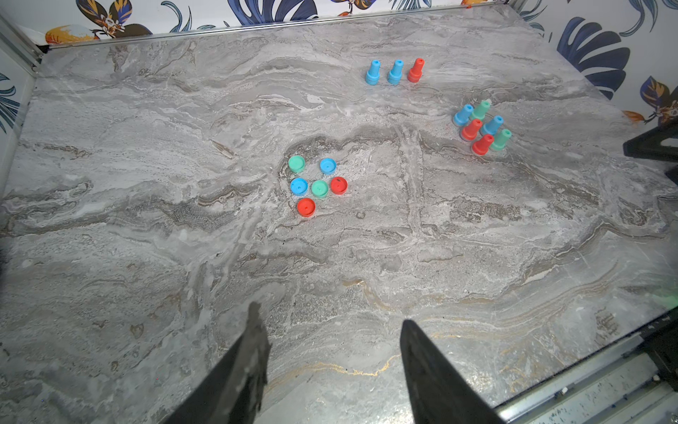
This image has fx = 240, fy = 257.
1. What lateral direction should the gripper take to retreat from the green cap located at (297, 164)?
right
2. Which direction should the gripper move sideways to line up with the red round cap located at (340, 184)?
right
